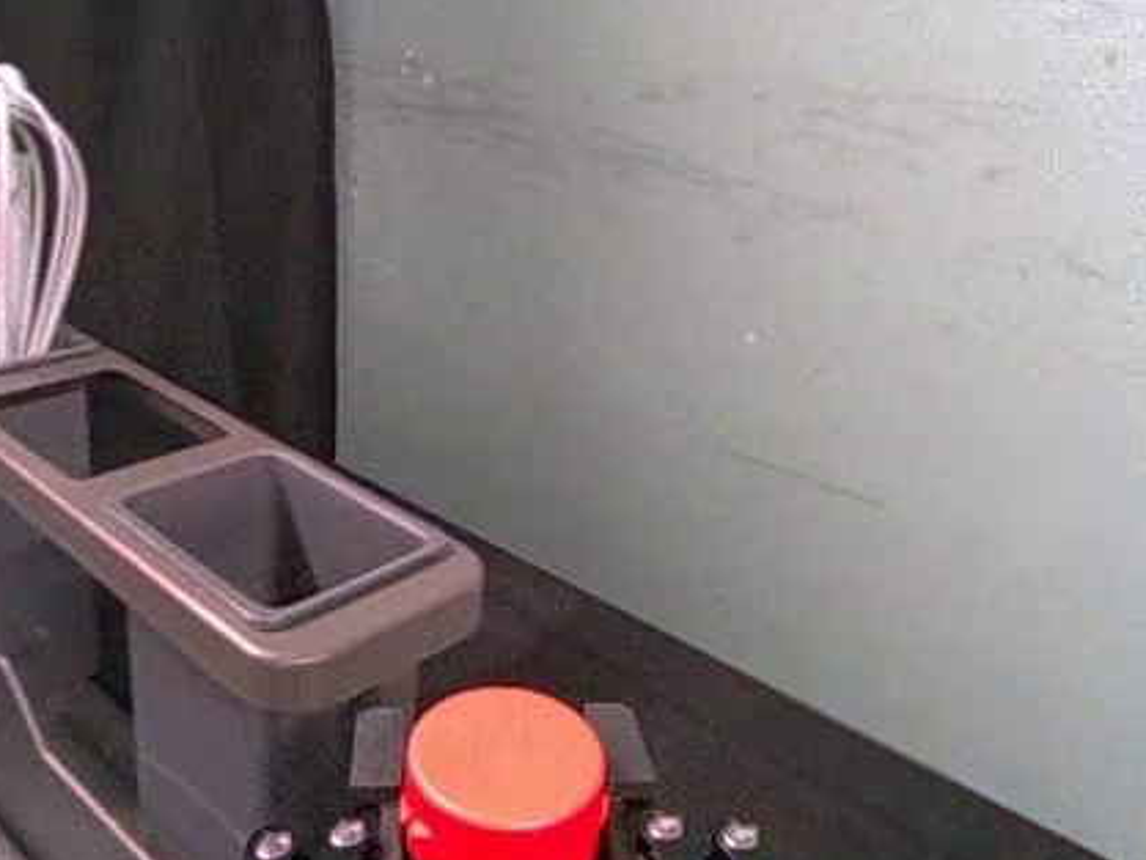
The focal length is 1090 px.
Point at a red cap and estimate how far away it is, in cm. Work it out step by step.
Position in the image: (507, 765)
Edges: (402, 816), (605, 816)
Apparent span = 605 − 402 = 203 px
Actual span ≈ 2.6 cm
Depth = focal length × actual span ÷ apparent span = 1090 × 2.6 ÷ 203 = 14.0 cm
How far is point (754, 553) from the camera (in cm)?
79.0
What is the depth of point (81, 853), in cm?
34.4
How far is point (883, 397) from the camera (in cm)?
69.6
